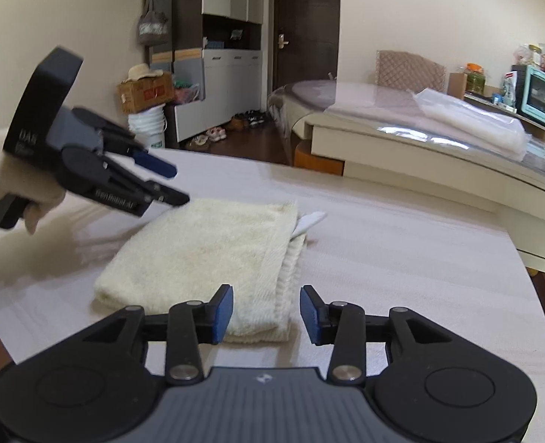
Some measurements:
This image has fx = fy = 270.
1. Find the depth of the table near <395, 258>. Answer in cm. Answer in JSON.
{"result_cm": 22.7}
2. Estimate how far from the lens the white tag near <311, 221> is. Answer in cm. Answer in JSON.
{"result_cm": 23.4}
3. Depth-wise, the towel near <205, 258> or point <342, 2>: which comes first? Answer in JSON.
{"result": "towel near <205, 258>"}
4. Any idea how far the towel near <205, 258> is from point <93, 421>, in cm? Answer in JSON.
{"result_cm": 16.1}
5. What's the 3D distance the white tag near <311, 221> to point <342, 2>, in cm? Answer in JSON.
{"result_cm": 177.3}
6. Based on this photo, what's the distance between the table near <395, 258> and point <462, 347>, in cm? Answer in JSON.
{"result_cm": 18.0}
